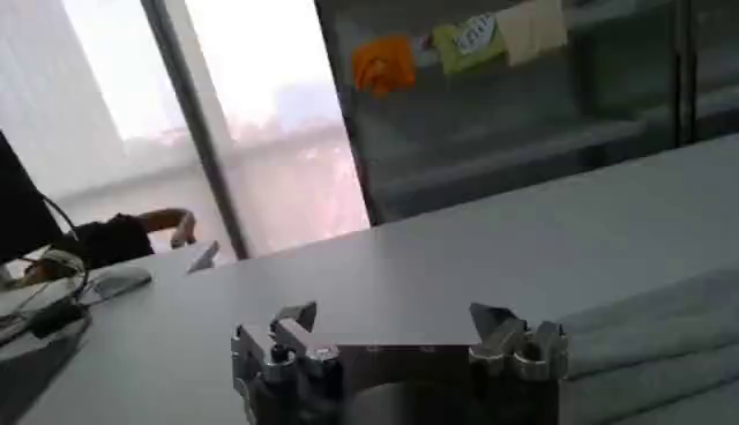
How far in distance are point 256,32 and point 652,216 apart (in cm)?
160.0

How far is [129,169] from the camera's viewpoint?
1.780m

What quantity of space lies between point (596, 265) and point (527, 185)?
1239 millimetres

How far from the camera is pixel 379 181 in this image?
1.271 meters

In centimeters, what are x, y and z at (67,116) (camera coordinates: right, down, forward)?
(-136.8, -45.6, 170.3)

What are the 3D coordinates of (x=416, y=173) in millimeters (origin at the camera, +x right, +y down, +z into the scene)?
(149, -143, 1254)

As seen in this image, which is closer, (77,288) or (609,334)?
(609,334)

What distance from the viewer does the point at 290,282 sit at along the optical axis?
1.875 ft

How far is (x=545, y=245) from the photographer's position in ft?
1.570

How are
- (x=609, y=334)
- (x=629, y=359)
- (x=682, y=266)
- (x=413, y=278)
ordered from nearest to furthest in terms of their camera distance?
(x=629, y=359) → (x=609, y=334) → (x=682, y=266) → (x=413, y=278)

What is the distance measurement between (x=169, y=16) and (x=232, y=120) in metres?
0.479

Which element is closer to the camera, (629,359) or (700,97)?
(629,359)

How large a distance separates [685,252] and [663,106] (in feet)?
3.295

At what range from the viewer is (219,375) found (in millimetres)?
394

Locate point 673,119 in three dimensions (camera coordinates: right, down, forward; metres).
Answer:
(0.886, -0.286, 1.104)

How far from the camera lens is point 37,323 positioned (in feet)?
1.972

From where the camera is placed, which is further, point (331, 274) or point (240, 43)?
point (240, 43)

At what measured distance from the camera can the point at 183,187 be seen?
1.813 m

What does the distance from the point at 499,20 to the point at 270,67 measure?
974mm

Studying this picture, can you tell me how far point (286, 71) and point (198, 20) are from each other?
0.416 metres

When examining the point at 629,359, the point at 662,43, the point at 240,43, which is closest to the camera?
the point at 629,359

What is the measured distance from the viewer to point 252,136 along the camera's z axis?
173.1 centimetres

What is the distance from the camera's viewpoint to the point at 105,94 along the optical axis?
66.13 inches
